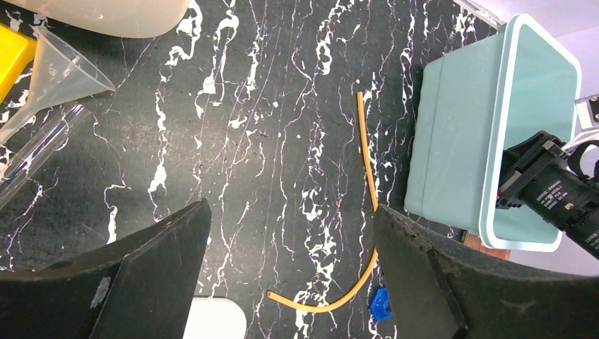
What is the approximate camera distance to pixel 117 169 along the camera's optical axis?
0.931ft

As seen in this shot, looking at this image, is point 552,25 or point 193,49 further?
point 552,25

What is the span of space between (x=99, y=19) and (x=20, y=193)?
157mm

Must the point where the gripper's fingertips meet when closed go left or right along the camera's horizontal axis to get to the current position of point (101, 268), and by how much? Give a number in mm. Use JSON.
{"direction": "left", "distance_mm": 43}

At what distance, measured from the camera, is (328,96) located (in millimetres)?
402

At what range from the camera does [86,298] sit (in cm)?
6.2

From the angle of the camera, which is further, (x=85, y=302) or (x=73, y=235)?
(x=73, y=235)

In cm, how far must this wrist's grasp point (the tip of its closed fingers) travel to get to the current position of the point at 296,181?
23.5

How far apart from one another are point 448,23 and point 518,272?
0.58 meters

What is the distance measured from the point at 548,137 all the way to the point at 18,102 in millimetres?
520

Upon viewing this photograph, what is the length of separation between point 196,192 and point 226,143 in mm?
61

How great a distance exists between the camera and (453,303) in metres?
0.07

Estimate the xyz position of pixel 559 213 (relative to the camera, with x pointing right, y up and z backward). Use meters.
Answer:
(0.287, -0.045, -0.327)

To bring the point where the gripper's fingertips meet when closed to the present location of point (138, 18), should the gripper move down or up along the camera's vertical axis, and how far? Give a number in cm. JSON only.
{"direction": "up", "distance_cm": 12.0}

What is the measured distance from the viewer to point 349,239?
434 millimetres

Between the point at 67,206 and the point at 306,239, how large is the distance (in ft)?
0.85

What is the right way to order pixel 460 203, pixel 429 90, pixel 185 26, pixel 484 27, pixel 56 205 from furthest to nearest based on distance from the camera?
1. pixel 484 27
2. pixel 429 90
3. pixel 460 203
4. pixel 185 26
5. pixel 56 205

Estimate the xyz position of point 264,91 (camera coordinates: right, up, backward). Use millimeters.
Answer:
(-34, 94, -356)

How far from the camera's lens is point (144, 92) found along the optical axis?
29.2 cm

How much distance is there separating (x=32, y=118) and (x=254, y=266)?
10.10 inches

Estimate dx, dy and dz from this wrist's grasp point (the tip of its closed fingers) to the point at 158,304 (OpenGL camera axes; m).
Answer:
(-0.040, -0.024, 0.054)

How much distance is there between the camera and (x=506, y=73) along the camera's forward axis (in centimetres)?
35.7

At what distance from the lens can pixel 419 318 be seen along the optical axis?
0.310ft

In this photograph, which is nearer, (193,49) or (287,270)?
(193,49)

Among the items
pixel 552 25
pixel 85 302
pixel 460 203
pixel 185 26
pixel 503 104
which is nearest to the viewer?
pixel 85 302

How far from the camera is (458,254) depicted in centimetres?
8.4

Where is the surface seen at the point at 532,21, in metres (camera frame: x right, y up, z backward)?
(0.302, 0.191, -0.381)
